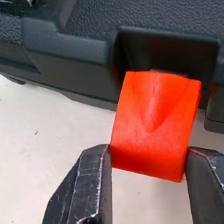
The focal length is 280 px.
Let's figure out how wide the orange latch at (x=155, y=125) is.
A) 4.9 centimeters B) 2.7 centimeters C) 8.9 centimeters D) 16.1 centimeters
B

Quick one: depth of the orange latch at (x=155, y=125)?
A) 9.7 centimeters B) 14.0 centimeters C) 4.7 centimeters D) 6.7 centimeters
A

